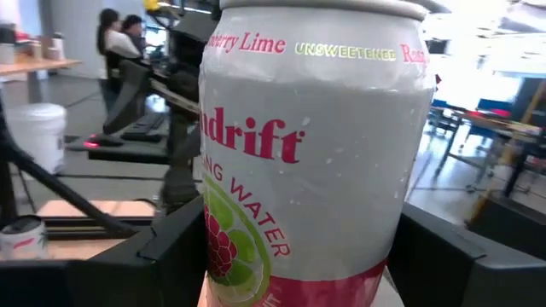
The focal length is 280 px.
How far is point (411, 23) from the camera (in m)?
0.06
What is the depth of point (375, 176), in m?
0.07
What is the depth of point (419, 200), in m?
3.06
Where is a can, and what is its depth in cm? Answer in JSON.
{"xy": [317, 78], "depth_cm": 5.7}
